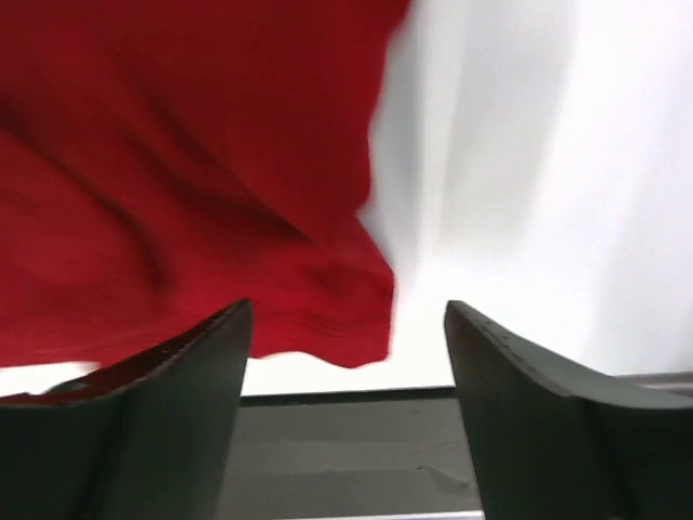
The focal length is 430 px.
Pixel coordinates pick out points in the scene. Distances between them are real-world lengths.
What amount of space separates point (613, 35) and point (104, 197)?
178 mm

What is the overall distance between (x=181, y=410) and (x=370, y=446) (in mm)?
177

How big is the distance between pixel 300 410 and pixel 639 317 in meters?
0.181

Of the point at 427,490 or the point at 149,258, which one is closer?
the point at 149,258

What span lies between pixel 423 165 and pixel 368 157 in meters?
0.025

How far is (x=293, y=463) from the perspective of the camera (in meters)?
0.247

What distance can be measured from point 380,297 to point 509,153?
3.06 inches

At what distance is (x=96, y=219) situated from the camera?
5.84 inches

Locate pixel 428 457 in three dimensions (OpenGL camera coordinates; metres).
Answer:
(0.045, -0.117, -0.243)

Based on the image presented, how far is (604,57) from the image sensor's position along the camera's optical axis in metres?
0.140

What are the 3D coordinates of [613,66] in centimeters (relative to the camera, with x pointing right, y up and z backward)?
(8.9, 6.4, -14.1)

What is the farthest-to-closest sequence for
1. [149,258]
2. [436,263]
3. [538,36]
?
[436,263]
[149,258]
[538,36]

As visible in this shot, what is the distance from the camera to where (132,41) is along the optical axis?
0.119 metres

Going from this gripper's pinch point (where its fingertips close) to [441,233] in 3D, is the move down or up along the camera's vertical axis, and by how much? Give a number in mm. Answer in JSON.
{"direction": "up", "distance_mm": 27}

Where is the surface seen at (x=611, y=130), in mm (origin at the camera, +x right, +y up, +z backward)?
(96, 46, -154)

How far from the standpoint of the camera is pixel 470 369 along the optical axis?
0.121 m

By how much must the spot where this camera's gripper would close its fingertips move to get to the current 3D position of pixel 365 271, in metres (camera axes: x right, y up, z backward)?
(0.007, 0.011, -0.025)

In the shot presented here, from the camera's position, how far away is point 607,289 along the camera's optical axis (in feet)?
0.640

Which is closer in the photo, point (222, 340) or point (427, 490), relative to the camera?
point (222, 340)

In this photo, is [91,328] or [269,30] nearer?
[269,30]

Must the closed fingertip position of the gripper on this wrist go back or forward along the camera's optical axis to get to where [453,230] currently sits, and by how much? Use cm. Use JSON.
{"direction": "forward", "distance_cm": 2.7}

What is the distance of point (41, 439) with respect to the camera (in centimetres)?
5.0

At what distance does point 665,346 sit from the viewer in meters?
0.215

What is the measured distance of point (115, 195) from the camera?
0.474ft

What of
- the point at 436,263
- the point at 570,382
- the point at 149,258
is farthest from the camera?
the point at 436,263

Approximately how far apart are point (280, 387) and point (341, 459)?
0.063 meters

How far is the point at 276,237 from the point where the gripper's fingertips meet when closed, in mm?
38
